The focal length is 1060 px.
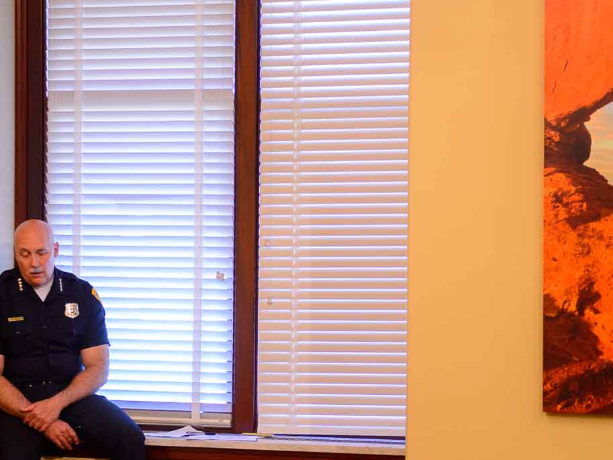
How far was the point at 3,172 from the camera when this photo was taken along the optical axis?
4.79 metres

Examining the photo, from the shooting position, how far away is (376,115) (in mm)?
4452

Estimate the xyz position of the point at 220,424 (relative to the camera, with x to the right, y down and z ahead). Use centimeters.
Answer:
(-37, 84, 457)

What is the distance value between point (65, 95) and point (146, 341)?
3.86 ft

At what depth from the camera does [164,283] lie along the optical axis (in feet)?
15.5

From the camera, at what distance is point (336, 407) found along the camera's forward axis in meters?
4.44

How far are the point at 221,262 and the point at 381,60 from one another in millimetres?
1116

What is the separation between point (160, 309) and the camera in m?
4.70

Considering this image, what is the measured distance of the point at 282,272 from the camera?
4530 millimetres

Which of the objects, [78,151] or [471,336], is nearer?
[471,336]

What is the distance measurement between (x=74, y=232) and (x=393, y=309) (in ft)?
4.86

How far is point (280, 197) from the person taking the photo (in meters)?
4.55

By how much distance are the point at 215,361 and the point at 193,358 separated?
0.33 feet

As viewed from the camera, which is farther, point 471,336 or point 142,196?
point 142,196

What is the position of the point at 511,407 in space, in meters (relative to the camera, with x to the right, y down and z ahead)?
(0.67, 0.58, 3.42)

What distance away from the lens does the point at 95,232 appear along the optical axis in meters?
4.78

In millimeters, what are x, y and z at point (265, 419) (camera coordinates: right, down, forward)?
(-172, 800, 4460)

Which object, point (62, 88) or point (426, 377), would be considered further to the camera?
point (62, 88)

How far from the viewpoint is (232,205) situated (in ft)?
15.3

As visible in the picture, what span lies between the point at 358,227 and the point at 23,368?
148cm

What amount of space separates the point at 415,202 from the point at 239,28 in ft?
4.88
